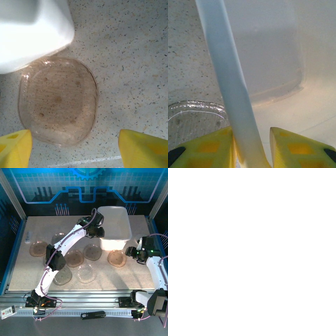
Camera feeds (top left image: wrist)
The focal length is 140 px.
Q: Relative to where the hand is now, is the plate located at <58, 101> left or right?
a) left b) right
A: a)
Q: If we only count the gripper's forward direction, how far is the plate located at <58, 101> from the fingertips?
a) 137 millimetres b) 88 millimetres
A: a)
